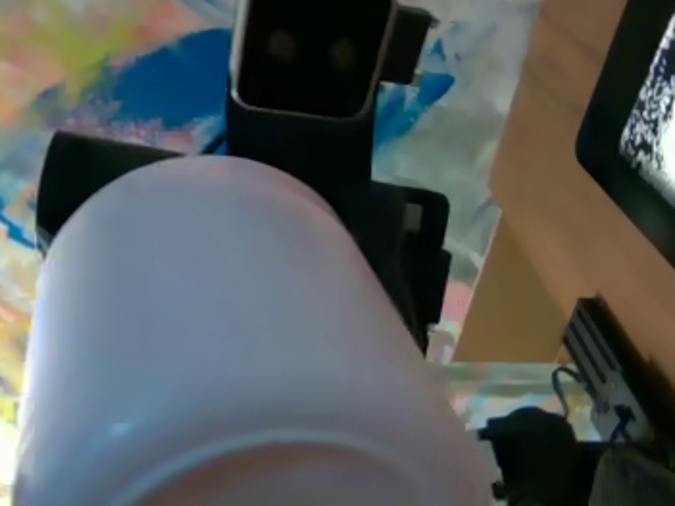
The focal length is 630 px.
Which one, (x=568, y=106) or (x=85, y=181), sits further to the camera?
(x=568, y=106)

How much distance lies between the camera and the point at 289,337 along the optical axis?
0.071 m

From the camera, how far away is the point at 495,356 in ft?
4.012

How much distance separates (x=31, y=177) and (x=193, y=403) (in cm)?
100.1

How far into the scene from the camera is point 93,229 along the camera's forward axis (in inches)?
4.14

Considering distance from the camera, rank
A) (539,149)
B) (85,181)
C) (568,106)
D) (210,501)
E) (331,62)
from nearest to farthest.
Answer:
1. (210,501)
2. (331,62)
3. (85,181)
4. (568,106)
5. (539,149)

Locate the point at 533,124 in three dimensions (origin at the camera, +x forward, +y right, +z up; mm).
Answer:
(851, 254, 168)

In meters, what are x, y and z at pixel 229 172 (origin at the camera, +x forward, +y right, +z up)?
(0.119, -0.021, 0.015)

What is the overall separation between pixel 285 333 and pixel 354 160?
0.142m

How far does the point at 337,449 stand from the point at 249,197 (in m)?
0.057

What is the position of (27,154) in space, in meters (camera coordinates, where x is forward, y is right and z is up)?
(0.916, -0.474, 0.151)

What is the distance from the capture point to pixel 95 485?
0.195ft

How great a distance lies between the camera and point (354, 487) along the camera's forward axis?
0.214 feet

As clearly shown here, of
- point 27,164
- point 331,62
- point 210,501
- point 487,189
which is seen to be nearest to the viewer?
point 210,501

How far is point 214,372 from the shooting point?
65 mm

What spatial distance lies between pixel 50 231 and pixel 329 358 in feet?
0.720

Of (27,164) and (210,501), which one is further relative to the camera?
(27,164)

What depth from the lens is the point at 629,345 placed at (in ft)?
2.047

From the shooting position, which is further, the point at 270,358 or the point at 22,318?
the point at 22,318

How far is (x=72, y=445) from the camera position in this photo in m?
0.063

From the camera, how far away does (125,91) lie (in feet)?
2.877

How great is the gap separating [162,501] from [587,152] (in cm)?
66.7

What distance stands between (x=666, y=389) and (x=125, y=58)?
754mm
